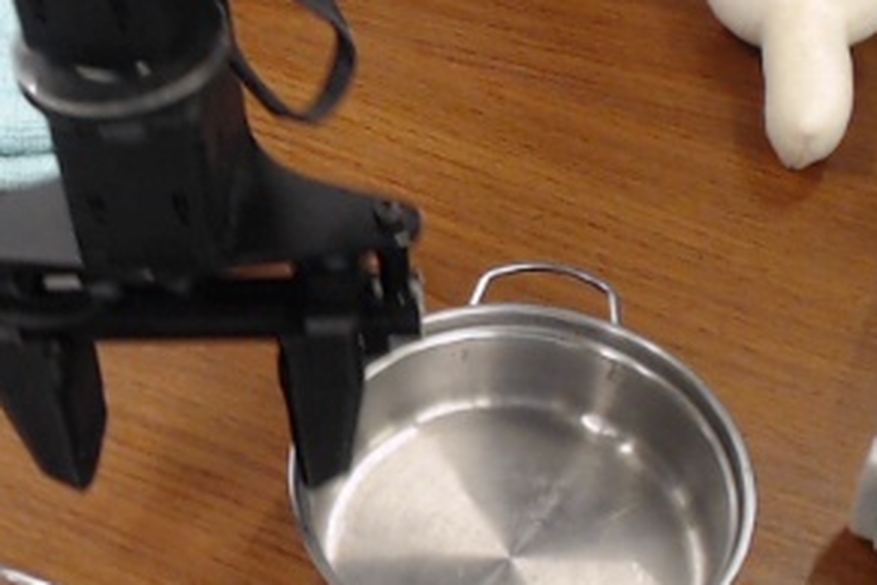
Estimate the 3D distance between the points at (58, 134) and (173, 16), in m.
0.033
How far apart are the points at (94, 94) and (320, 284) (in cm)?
7.2
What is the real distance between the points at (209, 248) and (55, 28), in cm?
5.5
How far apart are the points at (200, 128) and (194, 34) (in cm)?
1.7
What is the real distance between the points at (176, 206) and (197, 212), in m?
0.004
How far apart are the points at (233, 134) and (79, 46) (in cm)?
5.2
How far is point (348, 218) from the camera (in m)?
0.357
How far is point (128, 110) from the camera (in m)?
0.319
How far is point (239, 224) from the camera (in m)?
0.360
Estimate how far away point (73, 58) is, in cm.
32.4
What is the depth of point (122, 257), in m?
0.355
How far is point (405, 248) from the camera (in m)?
0.360
